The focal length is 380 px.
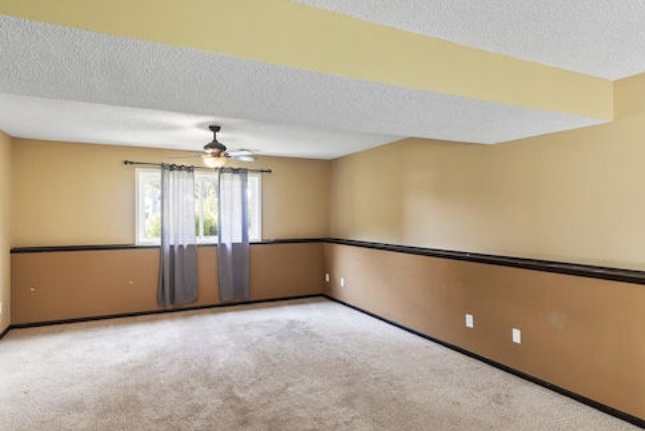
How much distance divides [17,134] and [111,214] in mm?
1382

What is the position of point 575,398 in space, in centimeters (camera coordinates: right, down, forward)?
(188, 137, 291)

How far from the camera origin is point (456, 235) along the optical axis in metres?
4.22

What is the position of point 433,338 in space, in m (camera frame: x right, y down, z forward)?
(1.20, 1.33, 4.18)

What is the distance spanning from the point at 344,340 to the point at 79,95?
3.37 meters

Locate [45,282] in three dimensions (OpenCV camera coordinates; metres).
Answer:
(-3.48, 0.84, 4.67)

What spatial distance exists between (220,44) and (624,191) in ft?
9.48

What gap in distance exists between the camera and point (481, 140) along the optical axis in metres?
3.58

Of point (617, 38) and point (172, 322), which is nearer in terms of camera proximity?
point (617, 38)

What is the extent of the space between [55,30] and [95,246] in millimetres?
4294

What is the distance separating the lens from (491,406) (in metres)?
2.81

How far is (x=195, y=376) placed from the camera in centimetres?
325

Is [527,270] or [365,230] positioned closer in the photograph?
[527,270]

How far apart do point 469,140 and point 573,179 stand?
893 mm

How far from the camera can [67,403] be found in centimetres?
276

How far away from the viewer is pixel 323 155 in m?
6.14

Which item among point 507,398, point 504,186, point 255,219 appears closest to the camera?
point 507,398

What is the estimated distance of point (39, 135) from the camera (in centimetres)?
447

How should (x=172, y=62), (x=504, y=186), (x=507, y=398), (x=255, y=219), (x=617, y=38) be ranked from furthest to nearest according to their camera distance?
(x=255, y=219) → (x=504, y=186) → (x=507, y=398) → (x=617, y=38) → (x=172, y=62)

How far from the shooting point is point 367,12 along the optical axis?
1854mm

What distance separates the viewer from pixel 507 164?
366cm

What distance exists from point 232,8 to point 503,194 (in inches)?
119

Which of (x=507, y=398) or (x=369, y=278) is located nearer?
(x=507, y=398)
